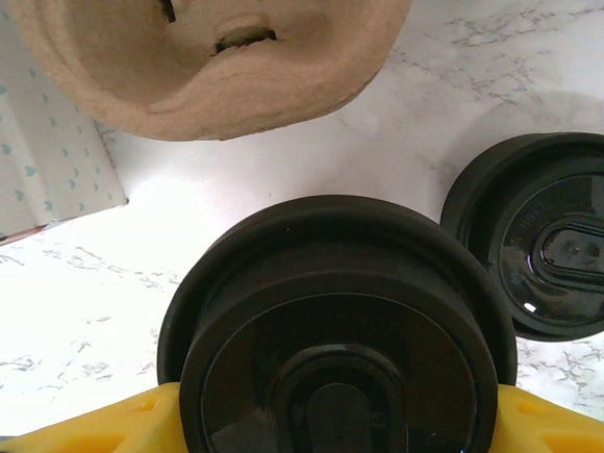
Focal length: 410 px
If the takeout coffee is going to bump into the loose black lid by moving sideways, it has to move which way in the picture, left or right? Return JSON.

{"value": "right"}

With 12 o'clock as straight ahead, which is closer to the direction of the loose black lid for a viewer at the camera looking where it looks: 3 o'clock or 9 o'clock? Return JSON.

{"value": "3 o'clock"}

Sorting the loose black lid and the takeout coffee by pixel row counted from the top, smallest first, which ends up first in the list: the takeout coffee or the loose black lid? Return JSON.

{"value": "the loose black lid"}

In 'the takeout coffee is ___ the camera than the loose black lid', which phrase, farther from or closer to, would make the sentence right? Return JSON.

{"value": "closer to"}

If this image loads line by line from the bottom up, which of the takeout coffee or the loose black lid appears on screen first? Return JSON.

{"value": "the takeout coffee"}

